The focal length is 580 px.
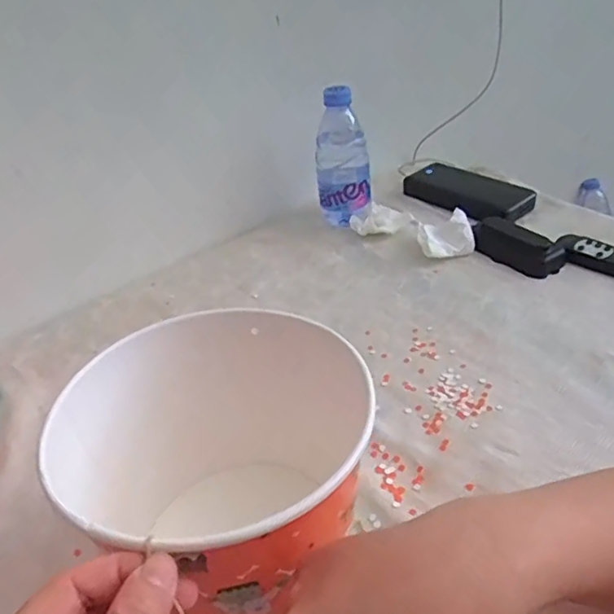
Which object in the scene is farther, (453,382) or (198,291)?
(198,291)

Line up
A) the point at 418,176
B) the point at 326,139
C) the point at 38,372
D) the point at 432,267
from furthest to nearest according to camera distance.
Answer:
the point at 418,176 → the point at 326,139 → the point at 432,267 → the point at 38,372

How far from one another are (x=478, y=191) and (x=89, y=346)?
492 millimetres

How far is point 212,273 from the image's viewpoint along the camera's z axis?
0.67 m

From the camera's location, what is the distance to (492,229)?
632 mm

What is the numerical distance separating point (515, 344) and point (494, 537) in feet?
1.06

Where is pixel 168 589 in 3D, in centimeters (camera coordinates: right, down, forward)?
(-5.2, 10.7, 22.1)

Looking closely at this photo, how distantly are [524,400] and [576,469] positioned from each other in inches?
2.80

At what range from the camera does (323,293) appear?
60.9 cm

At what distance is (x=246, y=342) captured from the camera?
367 millimetres

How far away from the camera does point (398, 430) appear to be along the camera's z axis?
1.450 ft

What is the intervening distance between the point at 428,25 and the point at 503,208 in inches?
19.43

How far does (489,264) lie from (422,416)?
9.56 inches

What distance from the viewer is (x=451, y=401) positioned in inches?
18.20

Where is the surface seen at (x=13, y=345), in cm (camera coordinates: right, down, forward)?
(-29.1, 3.8, 58.0)

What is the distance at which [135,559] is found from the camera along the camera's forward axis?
0.23 meters

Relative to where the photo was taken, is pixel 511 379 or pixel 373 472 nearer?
pixel 373 472

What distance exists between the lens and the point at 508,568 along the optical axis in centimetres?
20.9

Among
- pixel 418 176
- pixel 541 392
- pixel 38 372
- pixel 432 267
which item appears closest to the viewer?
pixel 541 392

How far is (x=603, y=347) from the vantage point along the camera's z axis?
505 mm

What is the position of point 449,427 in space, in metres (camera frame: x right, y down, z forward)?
(0.107, 0.090, 0.439)

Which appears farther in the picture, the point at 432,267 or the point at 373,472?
the point at 432,267

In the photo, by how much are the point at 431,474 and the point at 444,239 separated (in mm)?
308
